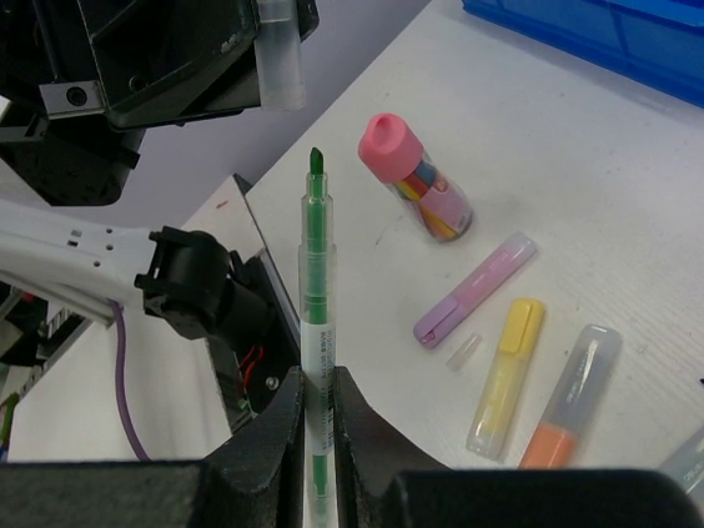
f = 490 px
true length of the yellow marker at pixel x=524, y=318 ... 0.114 m
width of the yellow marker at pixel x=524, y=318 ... 0.023 m
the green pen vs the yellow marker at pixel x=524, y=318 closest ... The green pen
